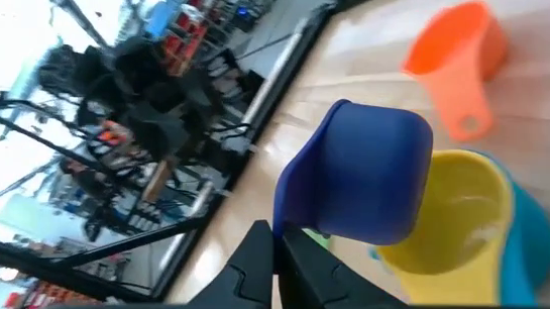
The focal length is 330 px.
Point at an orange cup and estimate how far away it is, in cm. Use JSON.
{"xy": [461, 67], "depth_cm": 24.1}
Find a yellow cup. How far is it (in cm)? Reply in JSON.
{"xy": [474, 213], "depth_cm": 19.9}
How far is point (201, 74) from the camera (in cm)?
33.3
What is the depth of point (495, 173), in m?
0.164
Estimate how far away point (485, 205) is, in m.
0.195
